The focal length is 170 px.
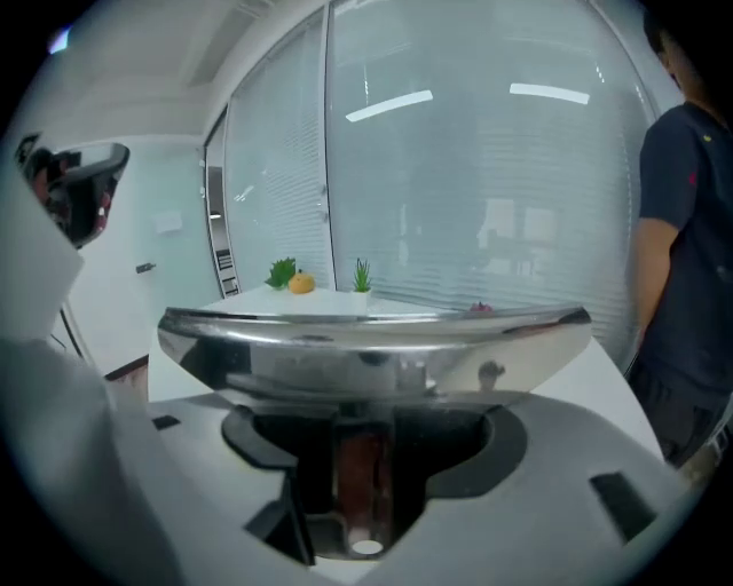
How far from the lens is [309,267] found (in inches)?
27.82

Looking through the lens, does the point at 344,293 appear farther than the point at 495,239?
Yes

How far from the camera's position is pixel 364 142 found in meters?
0.433

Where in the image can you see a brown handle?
[364,464]

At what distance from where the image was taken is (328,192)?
21.61 inches

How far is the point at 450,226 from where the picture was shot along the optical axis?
40.2cm

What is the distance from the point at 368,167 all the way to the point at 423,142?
174mm

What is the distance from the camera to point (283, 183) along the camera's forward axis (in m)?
0.654

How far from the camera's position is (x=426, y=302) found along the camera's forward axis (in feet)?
1.640

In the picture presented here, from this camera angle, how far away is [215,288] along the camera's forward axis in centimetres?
166.6

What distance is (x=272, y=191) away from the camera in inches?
27.93

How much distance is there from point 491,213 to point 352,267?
1.467 ft

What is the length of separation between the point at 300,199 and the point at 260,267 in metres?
0.551

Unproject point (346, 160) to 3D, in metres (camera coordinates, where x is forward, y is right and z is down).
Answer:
(0.482, -0.068, -0.421)

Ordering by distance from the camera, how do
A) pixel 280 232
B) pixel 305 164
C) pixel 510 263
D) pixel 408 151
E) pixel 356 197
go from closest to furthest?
pixel 510 263 < pixel 408 151 < pixel 356 197 < pixel 305 164 < pixel 280 232

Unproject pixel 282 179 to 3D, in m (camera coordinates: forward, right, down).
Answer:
(0.649, -0.380, -0.498)

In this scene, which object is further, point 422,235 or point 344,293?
point 344,293

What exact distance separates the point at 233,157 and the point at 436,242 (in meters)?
1.457
